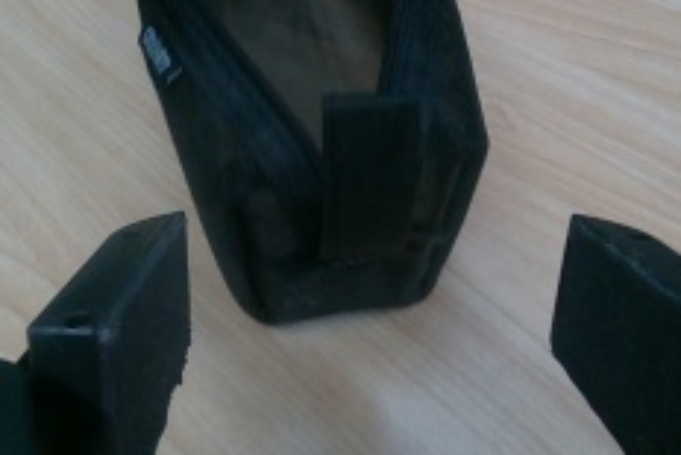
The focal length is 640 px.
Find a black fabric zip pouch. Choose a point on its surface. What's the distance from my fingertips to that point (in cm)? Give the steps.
Where the fingertips would meet: pixel (360, 268), depth ≈ 11.2 cm
Black fabric zip pouch: pixel (356, 224), depth ≈ 14.7 cm
Ahead = object depth - fingertip depth = 14.7 - 11.2 = 3.5 cm
Right of the fingertips ≈ 0.2 cm
Down from the fingertips ≈ -0.8 cm
Straight-line distance = √(ahead² + right² + down²) = √(3.5² + 0.2² + (-0.8)²) = 3.6 cm
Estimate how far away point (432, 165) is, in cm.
14.6
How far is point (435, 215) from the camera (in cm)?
15.6
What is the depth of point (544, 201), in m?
0.209
